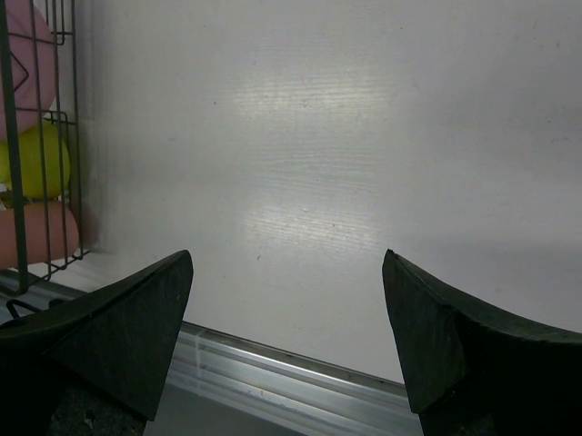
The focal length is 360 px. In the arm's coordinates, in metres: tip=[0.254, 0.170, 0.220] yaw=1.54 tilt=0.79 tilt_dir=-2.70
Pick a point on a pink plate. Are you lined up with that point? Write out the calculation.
Pink plate: at (19, 34)
Where the gripper would land if it went straight down: (390, 197)
Gap right in the picture ≈ -0.389 m
Gap up in the picture ≈ 0.171 m
Picture right, in the arm's axes = (cos(yaw), sin(yaw)) = (cos(1.54), sin(1.54)) = (0.031, 1.000)
Picture up, in the arm's axes = (-sin(yaw), cos(yaw)) = (-1.000, 0.031)
Move = gap right · picture right + gap up · picture up = -0.389 · (0.031, 1.000) + 0.171 · (-1.000, 0.031) = (-0.183, -0.384) m
New position = tip + move = (0.254, 0.170) + (-0.183, -0.384) = (0.071, -0.214) m
Distance to move = √((-0.183)² + (-0.384)²) = 0.425 m
Lined up (within 0.02 m)? 0.425 ≥ 0.02, so no
